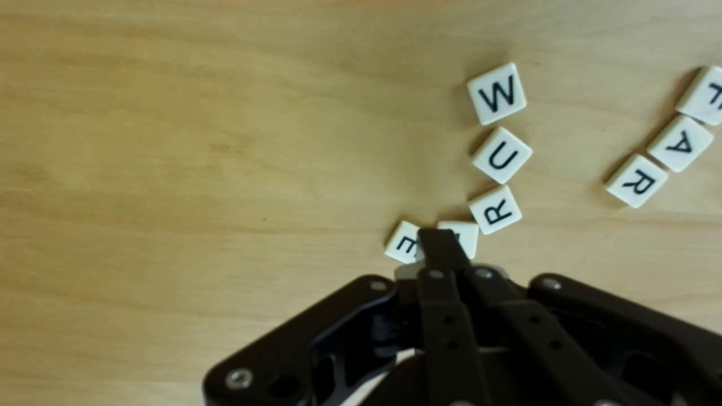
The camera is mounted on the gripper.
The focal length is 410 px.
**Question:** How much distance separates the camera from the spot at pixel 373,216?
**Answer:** 7.4 inches.

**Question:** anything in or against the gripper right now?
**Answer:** Looks like a white letter tile

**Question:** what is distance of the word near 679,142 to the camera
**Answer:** 6.7 inches.

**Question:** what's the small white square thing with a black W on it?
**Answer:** It's a letter tile.

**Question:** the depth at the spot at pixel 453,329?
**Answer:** 3.7 inches.

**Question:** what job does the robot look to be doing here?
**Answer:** It seems to be arranging letter tiles on a wooden surface.

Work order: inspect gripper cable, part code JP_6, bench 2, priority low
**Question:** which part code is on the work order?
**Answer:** The part code is JP_6.

